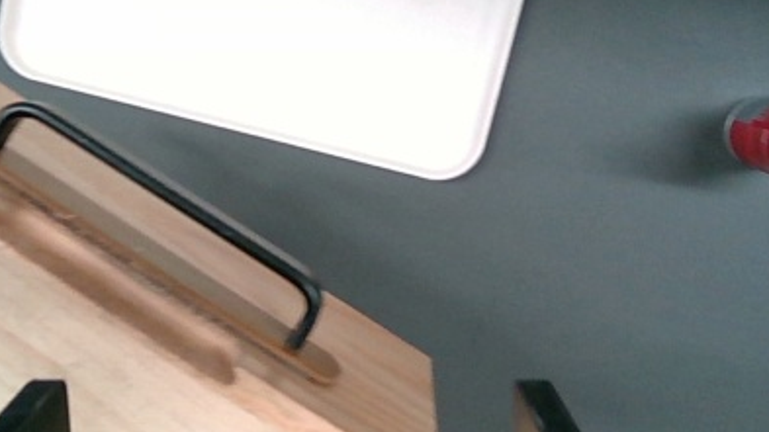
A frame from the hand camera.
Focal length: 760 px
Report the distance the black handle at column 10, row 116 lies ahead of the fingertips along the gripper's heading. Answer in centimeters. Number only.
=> 17.2
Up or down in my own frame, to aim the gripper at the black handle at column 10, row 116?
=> up
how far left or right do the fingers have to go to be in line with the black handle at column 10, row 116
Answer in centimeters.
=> 12.8 to the left
